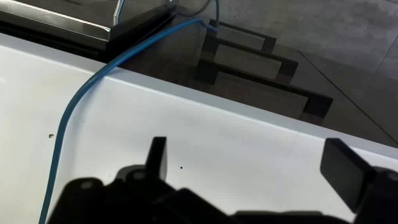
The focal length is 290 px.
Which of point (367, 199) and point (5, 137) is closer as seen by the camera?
point (367, 199)

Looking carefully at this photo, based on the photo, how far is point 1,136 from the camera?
0.387 metres

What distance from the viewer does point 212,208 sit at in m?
0.090

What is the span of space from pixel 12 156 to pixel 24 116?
0.073m

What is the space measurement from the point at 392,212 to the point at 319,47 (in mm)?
1669

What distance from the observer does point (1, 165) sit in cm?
40.8

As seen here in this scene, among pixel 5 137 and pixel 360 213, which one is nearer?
pixel 360 213

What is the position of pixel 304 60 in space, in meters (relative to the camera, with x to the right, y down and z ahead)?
(0.600, -0.294, 1.667)

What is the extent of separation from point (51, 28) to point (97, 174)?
0.205 meters

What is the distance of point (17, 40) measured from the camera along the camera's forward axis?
0.345 meters

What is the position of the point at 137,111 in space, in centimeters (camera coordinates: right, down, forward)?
(-7.6, 0.0, 35.7)

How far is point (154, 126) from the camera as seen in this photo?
36.5 cm

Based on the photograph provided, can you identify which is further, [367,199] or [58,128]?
[58,128]

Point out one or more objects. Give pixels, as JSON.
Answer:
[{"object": "blue cord", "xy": [60, 133]}]

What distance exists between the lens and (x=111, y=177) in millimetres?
405

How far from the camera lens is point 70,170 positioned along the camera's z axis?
40.4cm

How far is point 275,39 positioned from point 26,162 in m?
1.446

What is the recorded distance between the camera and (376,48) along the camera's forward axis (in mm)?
1577
